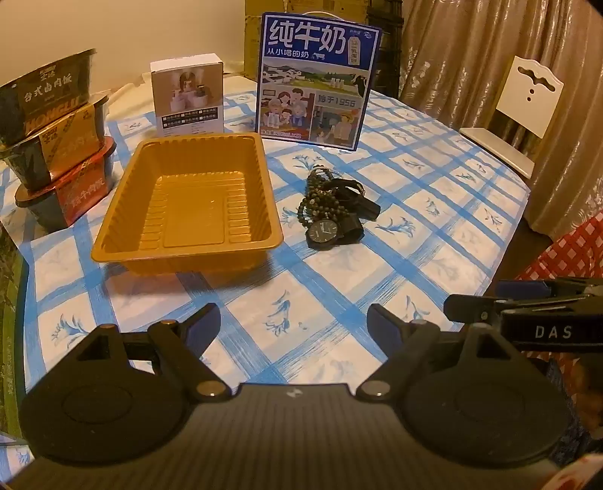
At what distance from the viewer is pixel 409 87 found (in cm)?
169.1

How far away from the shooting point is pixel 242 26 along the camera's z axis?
107.6 cm

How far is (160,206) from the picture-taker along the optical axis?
40.3 cm

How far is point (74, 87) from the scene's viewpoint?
26.6 centimetres

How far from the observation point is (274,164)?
20.27 inches

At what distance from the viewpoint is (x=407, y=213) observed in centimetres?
45.0

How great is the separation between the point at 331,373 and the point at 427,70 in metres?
1.988

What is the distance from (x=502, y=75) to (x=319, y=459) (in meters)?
1.902

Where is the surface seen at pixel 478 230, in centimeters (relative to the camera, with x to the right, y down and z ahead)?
(34.5, -1.7, 44.5)

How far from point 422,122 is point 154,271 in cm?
92.1

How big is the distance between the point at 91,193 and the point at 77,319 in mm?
229

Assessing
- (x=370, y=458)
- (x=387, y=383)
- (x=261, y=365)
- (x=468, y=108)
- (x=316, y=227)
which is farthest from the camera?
(x=468, y=108)

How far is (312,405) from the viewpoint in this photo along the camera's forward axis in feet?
0.170

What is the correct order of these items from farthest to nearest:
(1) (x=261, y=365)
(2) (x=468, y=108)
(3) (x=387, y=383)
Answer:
(2) (x=468, y=108) > (1) (x=261, y=365) > (3) (x=387, y=383)

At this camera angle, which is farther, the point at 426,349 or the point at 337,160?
the point at 337,160

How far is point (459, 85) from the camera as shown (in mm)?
1331

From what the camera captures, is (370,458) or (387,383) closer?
(370,458)

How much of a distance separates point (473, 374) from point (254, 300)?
10.78 inches

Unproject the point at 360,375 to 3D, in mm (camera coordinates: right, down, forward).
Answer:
(67, 137, 254)

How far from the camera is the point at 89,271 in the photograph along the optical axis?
0.303 meters

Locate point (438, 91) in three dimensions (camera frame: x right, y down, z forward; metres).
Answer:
(0.978, -0.997, 1.525)

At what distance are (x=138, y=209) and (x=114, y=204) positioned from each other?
0.185 feet

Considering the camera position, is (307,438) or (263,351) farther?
(263,351)
